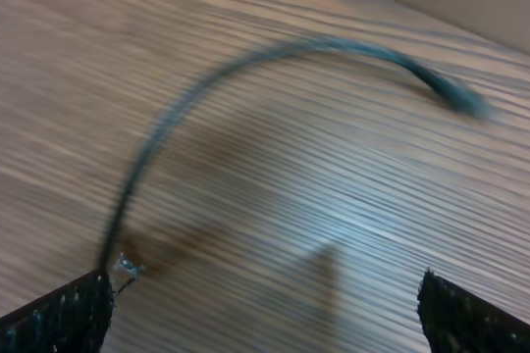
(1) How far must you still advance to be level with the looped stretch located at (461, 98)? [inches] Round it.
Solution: ~4 in.
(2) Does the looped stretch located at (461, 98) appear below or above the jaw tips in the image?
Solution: Above.
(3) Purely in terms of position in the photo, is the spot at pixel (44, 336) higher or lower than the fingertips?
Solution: Lower.
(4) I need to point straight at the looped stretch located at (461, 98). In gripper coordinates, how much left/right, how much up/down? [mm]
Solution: 104 mm to the right / 35 mm up.
